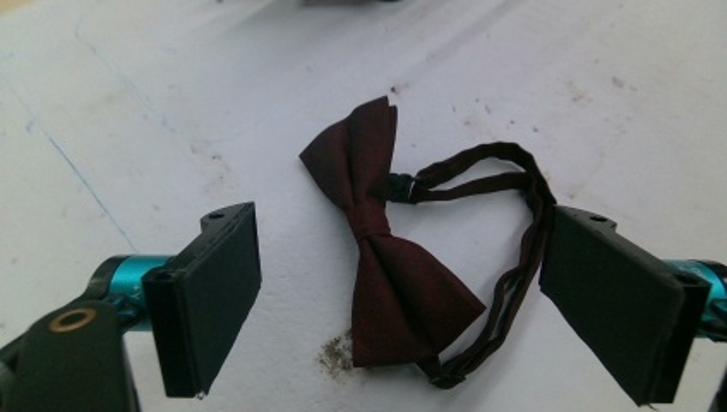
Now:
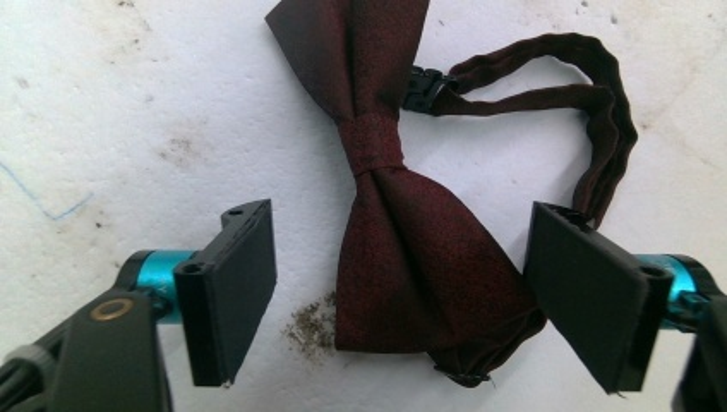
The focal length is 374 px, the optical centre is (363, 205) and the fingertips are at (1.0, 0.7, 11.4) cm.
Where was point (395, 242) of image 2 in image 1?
[386, 281]
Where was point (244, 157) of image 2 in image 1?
[287, 241]
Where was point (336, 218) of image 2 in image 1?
[350, 277]
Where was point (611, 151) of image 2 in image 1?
[539, 213]
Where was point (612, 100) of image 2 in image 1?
[534, 179]
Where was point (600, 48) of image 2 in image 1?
[519, 149]
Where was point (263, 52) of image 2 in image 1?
[297, 175]
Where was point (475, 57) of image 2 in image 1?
[434, 163]
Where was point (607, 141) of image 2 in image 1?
[537, 207]
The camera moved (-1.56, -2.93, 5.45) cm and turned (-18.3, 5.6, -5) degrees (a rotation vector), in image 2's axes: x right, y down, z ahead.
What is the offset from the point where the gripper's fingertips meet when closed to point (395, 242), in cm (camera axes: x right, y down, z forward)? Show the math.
In image 1: (386, 281)
Lens distortion: small
Corrected for the turn = (386, 281) rotated by (18.3, -5.6, 5) degrees = (348, 160)
Shift in y = 160 − 242 = -82 px
Pixels from centre = 160 − 205 = -45 px
Depth = (focal length × move down − pixels from centre × move ahead) / shift = (374 × (-2.93) − (-45) × 5.45) / (-82) = (-1095.82 − (-245.25)) / (-82) = -850.57 / (-82) = 10.4 cm
Right of the camera = (x − centre x) × depth / focal length = (395 − 363) × 10.4 / 374 = 0.9 cm
Down from the camera = (y − centre y) × depth / focal length = (242 − 205) × 10.4 / 374 = 1.0 cm
Offset = (right, down, depth) − fingertips = (0.9, 1.0, 10.4) − (1.0, 0.7, 11.4) = (-0.1, 0.3, -1.0) cm
Between the fingers? yes
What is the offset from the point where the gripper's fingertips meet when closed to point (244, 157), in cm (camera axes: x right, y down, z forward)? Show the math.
In image 1: (287, 241)
Lens distortion: small
Corrected for the turn = (287, 241) rotated by (18.3, -5.6, 5) degrees = (248, 111)
Shift in y = 111 − 157 = -46 px
Pixels from centre = 111 − 205 = -94 px
Depth = (focal length × move down − pixels from centre × move ahead) / shift = (374 × (-2.93) − (-94) × 5.45) / (-46) = (-1095.82 − (-512.3)) / (-46) = -583.52 / (-46) = 12.7 cm
Right of the camera = (x − centre x) × depth / focal length = (244 − 363) × 12.7 / 374 = -4.0 cm
Down from the camera = (y − centre y) × depth / focal length = (157 − 205) × 12.7 / 374 = -1.6 cm
Offset = (right, down, depth) − fingertips = (-4.0, -1.6, 12.7) − (1.0, 0.7, 11.4) = (-5.0, -2.3, 1.3) cm
Between the fingers? no
